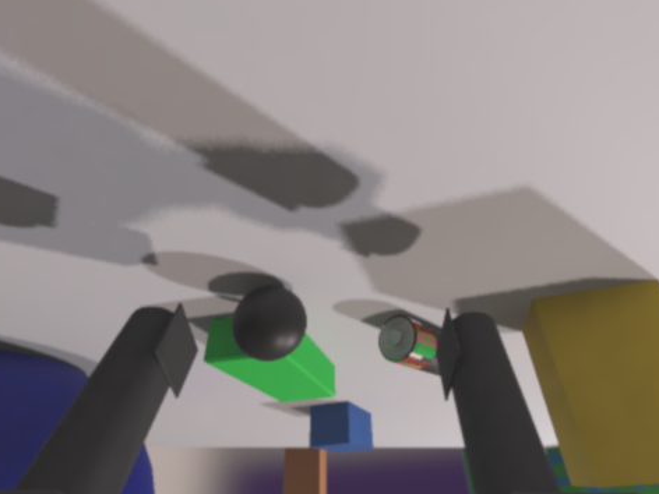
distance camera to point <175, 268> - 13.0 cm
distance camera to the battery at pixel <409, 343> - 15.7 cm
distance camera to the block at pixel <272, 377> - 17.9 cm
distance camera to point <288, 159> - 8.7 cm
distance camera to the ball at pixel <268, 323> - 12.4 cm
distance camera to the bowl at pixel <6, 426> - 15.3 cm
